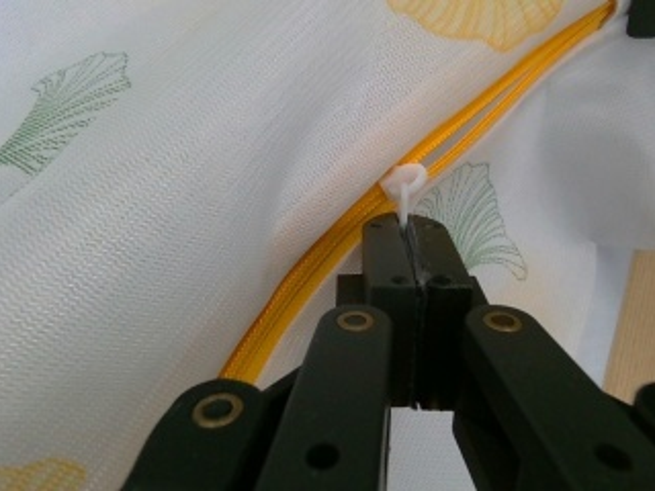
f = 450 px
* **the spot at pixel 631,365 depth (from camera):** 18 cm
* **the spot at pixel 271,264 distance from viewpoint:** 10 cm
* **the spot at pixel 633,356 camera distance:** 18 cm
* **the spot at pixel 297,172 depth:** 10 cm
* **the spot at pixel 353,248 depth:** 11 cm
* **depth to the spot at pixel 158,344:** 9 cm
